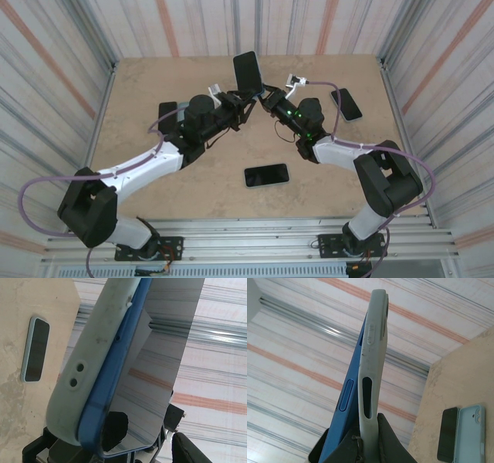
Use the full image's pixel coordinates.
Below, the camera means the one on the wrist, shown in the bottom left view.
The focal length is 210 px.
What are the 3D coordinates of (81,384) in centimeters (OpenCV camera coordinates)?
(-1.7, 0.6, 8.7)

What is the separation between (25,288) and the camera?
44.4cm

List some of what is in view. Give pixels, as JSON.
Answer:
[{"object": "phone", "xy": [169, 340]}]

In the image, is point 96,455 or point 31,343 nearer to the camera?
point 96,455

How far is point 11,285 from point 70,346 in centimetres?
34.7

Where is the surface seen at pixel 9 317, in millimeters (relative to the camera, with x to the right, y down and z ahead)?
(-216, -101, 409)

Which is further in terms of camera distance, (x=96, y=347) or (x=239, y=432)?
(x=239, y=432)

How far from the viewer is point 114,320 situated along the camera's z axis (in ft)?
0.287

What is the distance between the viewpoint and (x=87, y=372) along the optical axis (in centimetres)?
8.7

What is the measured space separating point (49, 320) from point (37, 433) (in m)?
0.314

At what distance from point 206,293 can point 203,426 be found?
1.348 ft

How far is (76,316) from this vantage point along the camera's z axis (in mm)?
742

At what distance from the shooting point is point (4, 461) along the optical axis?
467 mm

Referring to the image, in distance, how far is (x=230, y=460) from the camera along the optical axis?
63.4 cm

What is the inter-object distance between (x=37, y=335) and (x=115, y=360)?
46.5 centimetres

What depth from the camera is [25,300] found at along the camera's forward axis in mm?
451

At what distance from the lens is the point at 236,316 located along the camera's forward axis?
663 mm

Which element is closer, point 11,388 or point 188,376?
point 11,388
